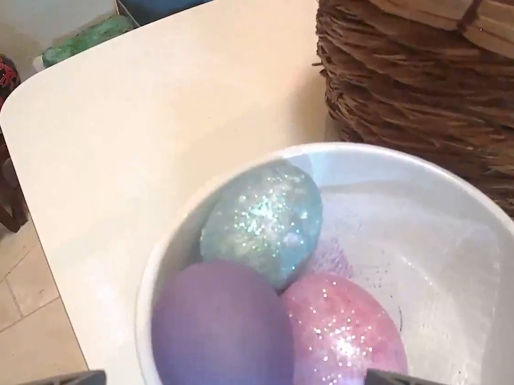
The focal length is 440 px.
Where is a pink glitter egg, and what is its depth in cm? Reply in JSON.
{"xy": [340, 338], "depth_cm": 13.0}
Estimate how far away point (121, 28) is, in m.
1.181
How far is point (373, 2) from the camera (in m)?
0.148
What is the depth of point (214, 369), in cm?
11.1
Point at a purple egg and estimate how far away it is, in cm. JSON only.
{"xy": [220, 351], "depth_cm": 11.2}
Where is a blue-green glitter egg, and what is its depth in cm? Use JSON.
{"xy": [261, 225], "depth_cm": 14.9}
